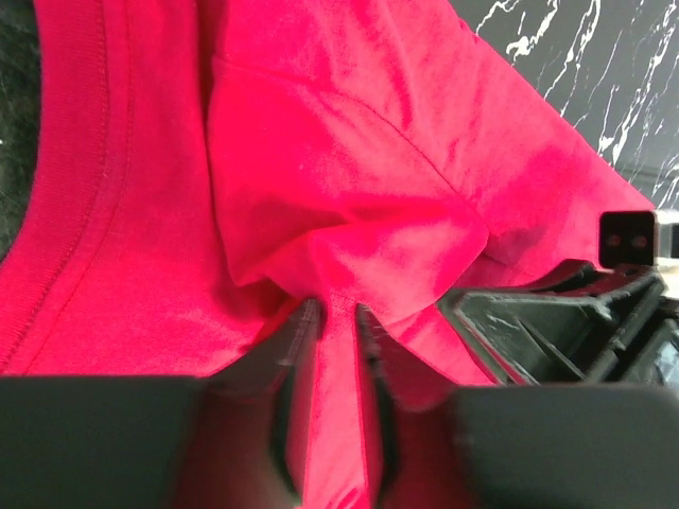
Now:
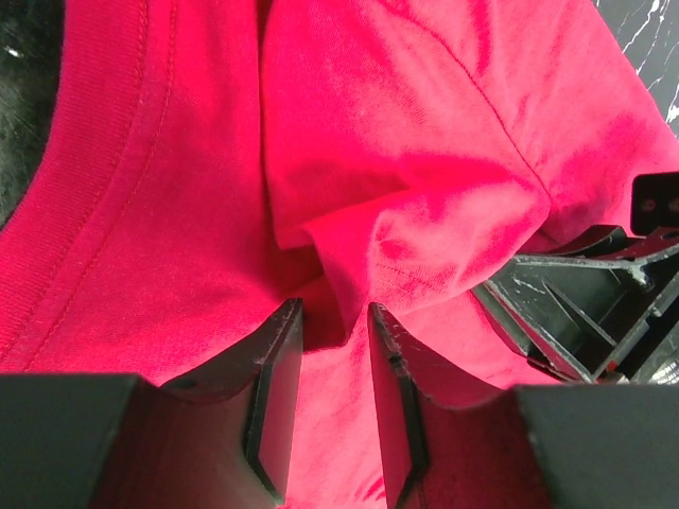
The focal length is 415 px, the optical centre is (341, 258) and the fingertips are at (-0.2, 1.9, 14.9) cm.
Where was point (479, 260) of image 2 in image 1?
[422, 285]
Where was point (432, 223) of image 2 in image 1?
[375, 253]
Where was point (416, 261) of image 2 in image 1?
[360, 288]
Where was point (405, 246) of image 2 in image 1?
[352, 274]
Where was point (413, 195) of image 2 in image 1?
[354, 229]
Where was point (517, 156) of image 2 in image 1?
[451, 192]
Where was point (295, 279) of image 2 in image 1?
[252, 311]
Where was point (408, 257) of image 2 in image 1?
[354, 284]
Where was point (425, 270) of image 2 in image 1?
[369, 298]
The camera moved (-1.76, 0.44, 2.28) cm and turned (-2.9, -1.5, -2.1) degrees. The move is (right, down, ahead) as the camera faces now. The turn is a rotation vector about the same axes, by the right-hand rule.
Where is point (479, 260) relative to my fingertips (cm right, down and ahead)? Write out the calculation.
In image 1: (422, 285)
Lens distortion: small
Corrected for the turn = (422, 285) rotated by (2.9, 1.5, 2.1) degrees = (432, 267)
Parallax in x = 432 - 479 = -47 px
Pixels from centre = 432 - 341 = 91 px
Depth = (focal length * move right - pixels from centre * move ahead) / parallax = (415 * (-1.76) - 91 * 2.28) / (-47) = (-730.4 - 207.48) / (-47) = -937.88 / (-47) = 20.0 cm
Right of the camera = (x - centre x) * depth / focal length = (479 - 341) * 20.0 / 415 = 6.7 cm
Down from the camera = (y - centre y) * depth / focal length = (260 - 258) * 20.0 / 415 = 0.1 cm
From the fingertips = (right, down, depth) - fingertips = (6.7, 0.1, 20.0) - (-0.2, 1.9, 14.9) = (6.9, -1.8, 5.1) cm
Is that point where the fingertips would close? no
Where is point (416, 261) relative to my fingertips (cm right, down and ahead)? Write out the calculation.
In image 1: (360, 288)
Lens distortion: small
Corrected for the turn = (360, 288) rotated by (2.9, 1.5, 2.1) degrees = (370, 268)
Parallax in x = 370 - 416 = -46 px
Pixels from centre = 370 - 341 = 29 px
Depth = (focal length * move right - pixels from centre * move ahead) / parallax = (415 * (-1.76) - 29 * 2.28) / (-46) = (-730.4 - 66.12) / (-46) = -796.52 / (-46) = 17.3 cm
Right of the camera = (x - centre x) * depth / focal length = (416 - 341) * 17.3 / 415 = 3.1 cm
Down from the camera = (y - centre y) * depth / focal length = (261 - 258) * 17.3 / 415 = 0.1 cm
From the fingertips = (right, down, depth) - fingertips = (3.1, 0.1, 17.3) - (-0.2, 1.9, 14.9) = (3.3, -1.8, 2.4) cm
Is that point where the fingertips would close? no
